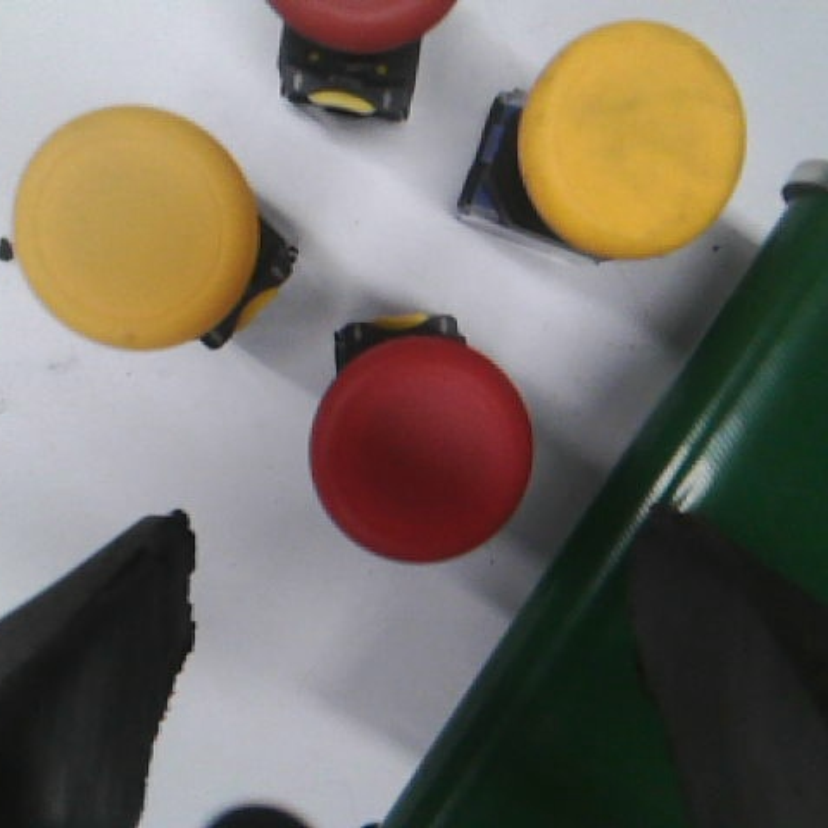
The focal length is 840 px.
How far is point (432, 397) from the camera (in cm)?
14.2
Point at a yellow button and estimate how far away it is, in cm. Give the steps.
Location: (137, 214)
Opposite edges: (16, 227), (257, 227)
Apparent span = 257 - 16 = 241 px
Actual span ≈ 3.8 cm
Depth = focal length · actual span / apparent span = 840 · 3.8 / 241 = 13.2 cm
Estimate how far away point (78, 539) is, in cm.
21.5
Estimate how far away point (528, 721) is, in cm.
15.6
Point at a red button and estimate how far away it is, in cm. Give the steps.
Location: (421, 430)
Opposite edges: (421, 337), (421, 561)
Apparent span = 561 - 337 = 224 px
Actual span ≈ 3.8 cm
Depth = focal length · actual span / apparent span = 840 · 3.8 / 224 = 14.2 cm
